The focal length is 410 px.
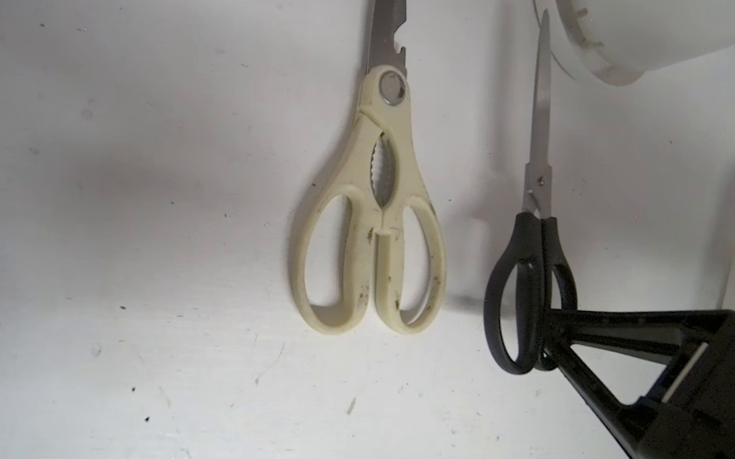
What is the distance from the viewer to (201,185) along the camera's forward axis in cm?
16.5

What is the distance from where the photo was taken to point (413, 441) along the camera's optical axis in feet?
0.710

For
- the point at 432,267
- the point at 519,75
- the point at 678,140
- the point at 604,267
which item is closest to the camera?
the point at 432,267

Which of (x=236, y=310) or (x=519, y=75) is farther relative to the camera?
(x=519, y=75)

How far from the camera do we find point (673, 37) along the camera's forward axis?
268mm

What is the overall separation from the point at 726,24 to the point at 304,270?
24.9cm

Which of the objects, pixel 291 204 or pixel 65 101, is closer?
pixel 65 101

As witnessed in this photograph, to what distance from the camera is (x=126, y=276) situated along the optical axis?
5.73 inches

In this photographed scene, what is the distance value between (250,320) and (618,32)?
26.0 centimetres

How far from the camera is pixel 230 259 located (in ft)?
0.554

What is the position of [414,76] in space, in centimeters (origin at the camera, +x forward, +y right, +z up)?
(23.2, 2.2, 7.4)

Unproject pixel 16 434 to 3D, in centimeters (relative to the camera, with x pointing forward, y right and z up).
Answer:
(12.2, -12.2, -6.6)

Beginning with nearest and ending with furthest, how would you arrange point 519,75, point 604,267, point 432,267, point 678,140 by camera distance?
point 432,267 < point 519,75 < point 604,267 < point 678,140

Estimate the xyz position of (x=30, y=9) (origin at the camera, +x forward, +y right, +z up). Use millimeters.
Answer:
(136, -119, 72)

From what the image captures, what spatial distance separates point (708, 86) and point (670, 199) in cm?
11.1

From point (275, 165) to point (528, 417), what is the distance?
21.2 centimetres

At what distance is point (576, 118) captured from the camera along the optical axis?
307mm

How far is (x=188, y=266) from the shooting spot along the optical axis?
0.159 meters

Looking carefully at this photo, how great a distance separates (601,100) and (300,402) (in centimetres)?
28.3

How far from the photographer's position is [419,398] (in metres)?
0.221

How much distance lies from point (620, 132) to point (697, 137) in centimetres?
11.2

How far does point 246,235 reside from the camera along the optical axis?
17.4 cm

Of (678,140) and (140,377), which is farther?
(678,140)
